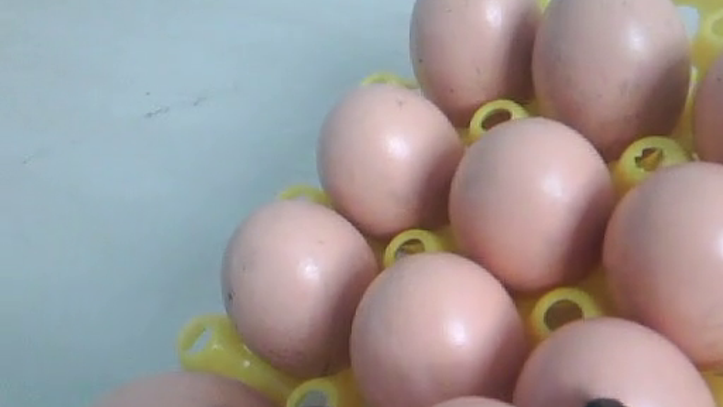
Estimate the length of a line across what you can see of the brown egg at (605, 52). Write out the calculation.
Real span ≈ 4.2 cm
Opposite edges: (547, 10), (682, 107)
Apparent span = √((682 - 547)² + (107 - 10)²) = 166 px
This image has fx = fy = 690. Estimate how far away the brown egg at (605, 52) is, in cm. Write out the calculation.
Distance = focal length · real span / apparent span = 690 · 4.2 / 166 = 17.5 cm
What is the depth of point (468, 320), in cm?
14.6
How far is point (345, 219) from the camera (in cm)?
18.7
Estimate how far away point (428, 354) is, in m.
0.144
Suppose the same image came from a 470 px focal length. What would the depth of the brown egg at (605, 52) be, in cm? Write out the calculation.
Distance = focal length · real span / apparent span = 470 · 4.2 / 166 = 11.9 cm
